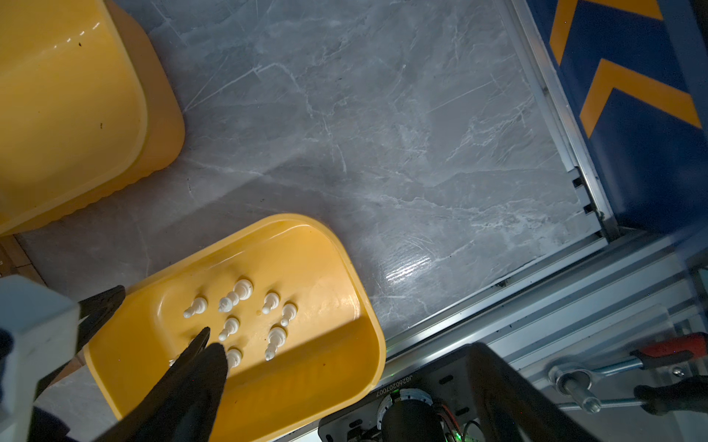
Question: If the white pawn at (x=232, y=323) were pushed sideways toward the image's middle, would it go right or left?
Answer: right

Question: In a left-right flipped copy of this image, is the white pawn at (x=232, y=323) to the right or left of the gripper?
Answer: right

